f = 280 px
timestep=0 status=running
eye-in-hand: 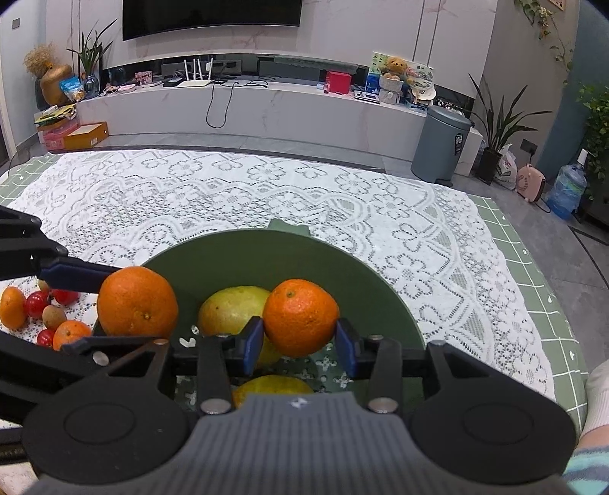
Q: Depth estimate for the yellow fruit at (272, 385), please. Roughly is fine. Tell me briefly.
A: It's about 16 cm away.
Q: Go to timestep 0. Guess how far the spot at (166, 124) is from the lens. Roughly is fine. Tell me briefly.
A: Its depth is about 155 cm.
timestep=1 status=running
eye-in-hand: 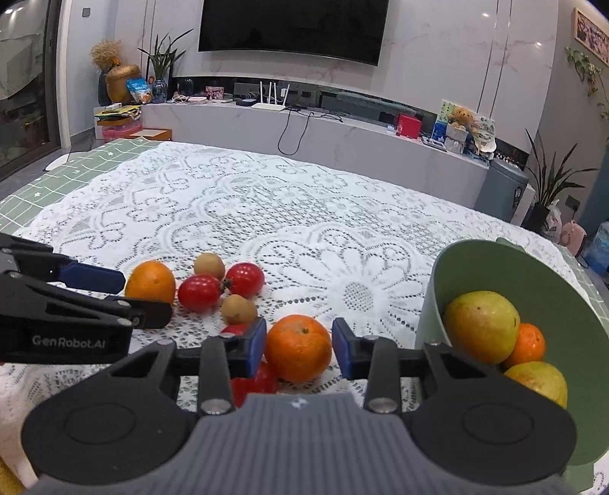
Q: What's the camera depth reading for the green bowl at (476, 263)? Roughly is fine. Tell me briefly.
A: That's 20 cm.
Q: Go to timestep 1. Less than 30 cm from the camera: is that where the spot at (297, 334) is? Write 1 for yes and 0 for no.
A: 1
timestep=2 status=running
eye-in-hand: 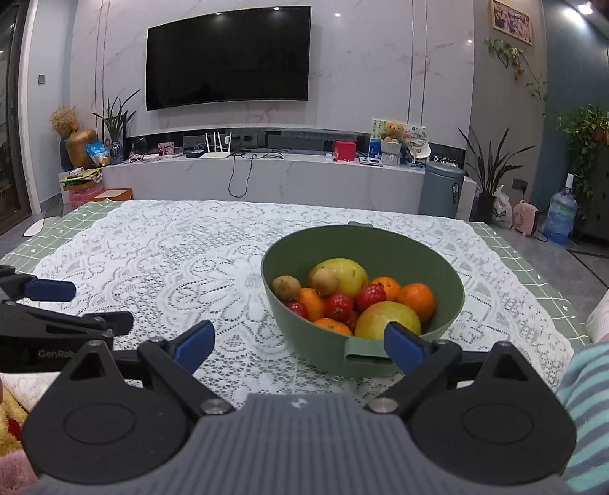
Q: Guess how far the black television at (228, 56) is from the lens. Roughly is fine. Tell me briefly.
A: Looks like 155 cm.
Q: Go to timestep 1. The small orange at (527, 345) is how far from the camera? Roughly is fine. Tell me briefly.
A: It's about 17 cm away.
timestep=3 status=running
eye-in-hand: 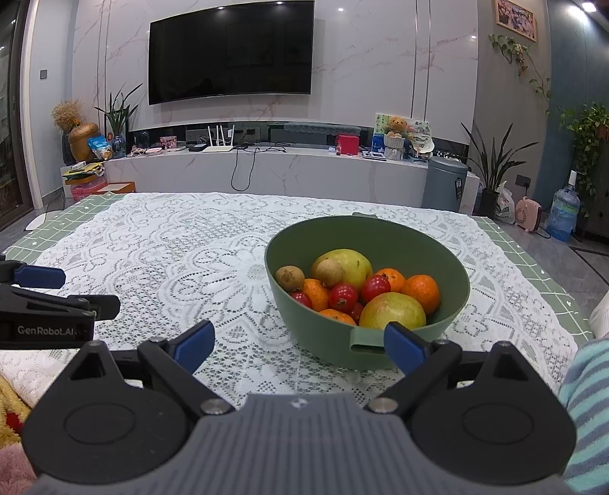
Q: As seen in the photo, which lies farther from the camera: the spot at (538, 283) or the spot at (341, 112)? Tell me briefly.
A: Probably the spot at (341, 112).
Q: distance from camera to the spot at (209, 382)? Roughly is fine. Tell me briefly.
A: It's 23 cm away.
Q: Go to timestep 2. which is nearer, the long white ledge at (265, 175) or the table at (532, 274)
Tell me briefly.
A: The table, I think.
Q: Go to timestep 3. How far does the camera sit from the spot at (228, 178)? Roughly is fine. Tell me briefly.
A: About 182 cm from the camera.
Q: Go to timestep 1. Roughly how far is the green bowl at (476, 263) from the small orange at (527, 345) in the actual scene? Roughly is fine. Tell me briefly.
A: They're about 9 cm apart.
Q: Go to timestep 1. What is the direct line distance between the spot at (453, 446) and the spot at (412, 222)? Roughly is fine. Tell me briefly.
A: My estimate is 39 cm.
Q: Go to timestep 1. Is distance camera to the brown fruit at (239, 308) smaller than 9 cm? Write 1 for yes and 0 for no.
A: 0
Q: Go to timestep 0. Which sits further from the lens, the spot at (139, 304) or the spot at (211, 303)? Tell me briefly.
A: The spot at (211, 303) is the farther one.
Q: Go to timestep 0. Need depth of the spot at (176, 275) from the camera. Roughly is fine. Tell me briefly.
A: Roughly 19 cm from the viewpoint.
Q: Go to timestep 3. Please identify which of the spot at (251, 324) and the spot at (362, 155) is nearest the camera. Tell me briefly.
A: That would be the spot at (251, 324).
